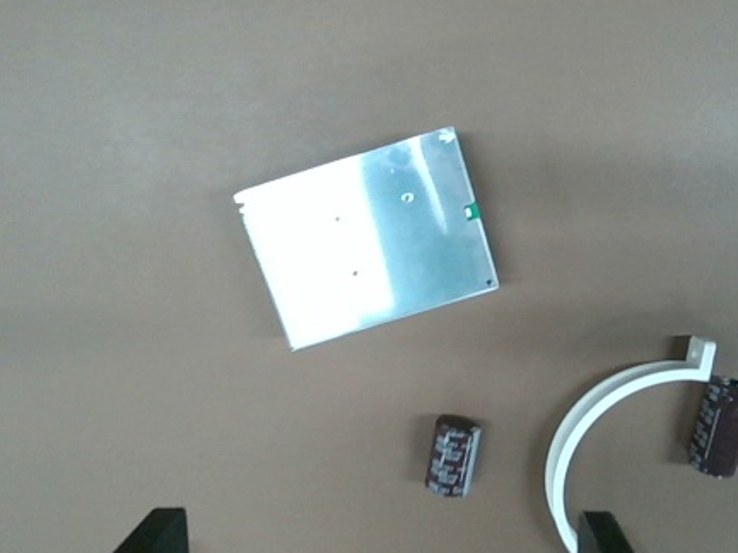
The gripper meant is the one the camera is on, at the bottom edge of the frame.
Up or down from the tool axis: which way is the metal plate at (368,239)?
Up.
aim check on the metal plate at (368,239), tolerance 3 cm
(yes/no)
No.
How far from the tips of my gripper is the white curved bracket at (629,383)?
29.5 cm.
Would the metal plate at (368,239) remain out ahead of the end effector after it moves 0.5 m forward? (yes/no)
No.
